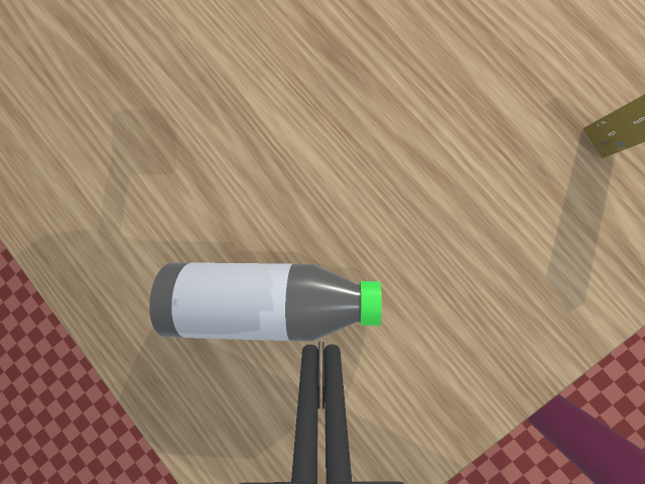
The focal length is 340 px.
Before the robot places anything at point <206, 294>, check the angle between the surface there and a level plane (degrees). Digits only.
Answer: 15
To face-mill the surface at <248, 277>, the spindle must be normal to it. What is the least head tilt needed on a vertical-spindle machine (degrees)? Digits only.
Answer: 42
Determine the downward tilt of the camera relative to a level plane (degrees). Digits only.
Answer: 84
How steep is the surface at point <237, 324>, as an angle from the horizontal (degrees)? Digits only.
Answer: 27
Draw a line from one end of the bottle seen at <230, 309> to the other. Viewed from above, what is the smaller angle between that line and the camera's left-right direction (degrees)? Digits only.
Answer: 1
